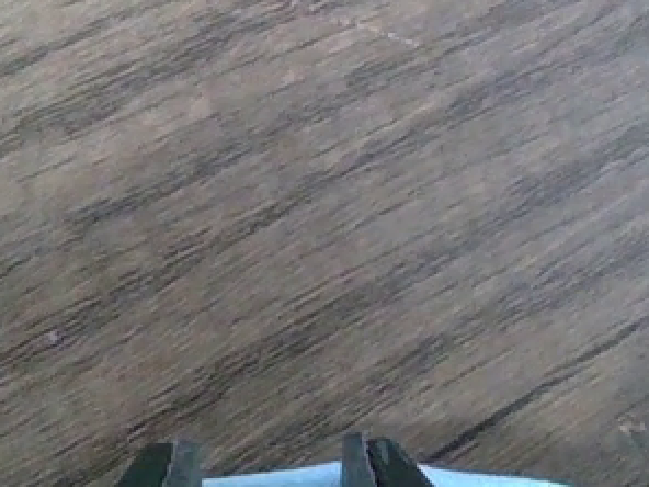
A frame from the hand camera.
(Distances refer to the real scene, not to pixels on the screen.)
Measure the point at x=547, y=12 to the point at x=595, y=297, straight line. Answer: 4.2 centimeters
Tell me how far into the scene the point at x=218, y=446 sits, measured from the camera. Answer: Approximately 10.3 centimeters.
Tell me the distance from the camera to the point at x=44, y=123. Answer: Roughly 10.1 centimeters.
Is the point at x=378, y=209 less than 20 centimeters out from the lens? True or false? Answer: True.
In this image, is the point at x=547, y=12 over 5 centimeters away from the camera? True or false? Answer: True.
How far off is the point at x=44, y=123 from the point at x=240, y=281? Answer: About 3.0 centimeters apart.
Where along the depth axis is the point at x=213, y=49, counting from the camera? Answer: The camera is 10.9 centimeters from the point at x=213, y=49.
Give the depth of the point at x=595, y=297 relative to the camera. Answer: Estimated at 12.2 centimeters.
